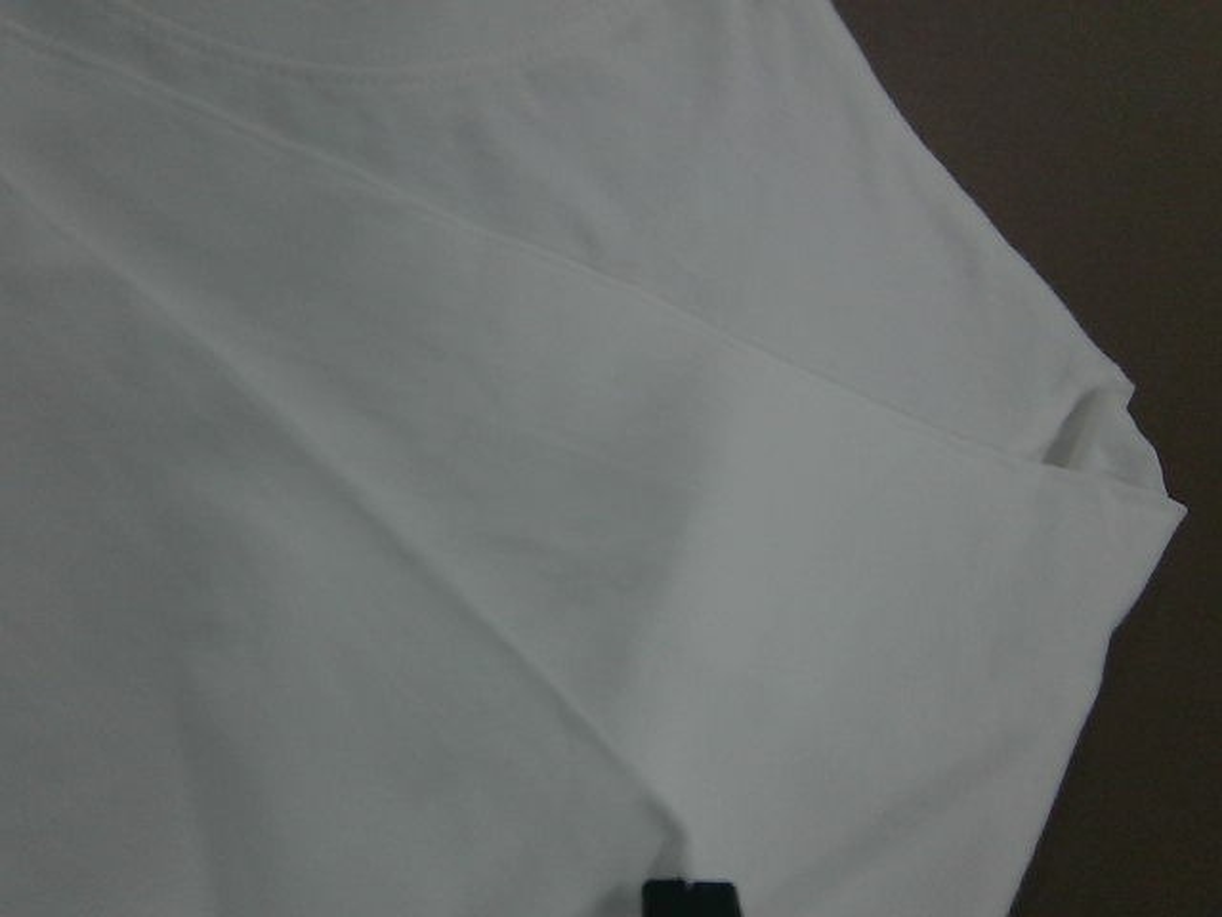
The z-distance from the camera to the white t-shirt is 194 millimetres.
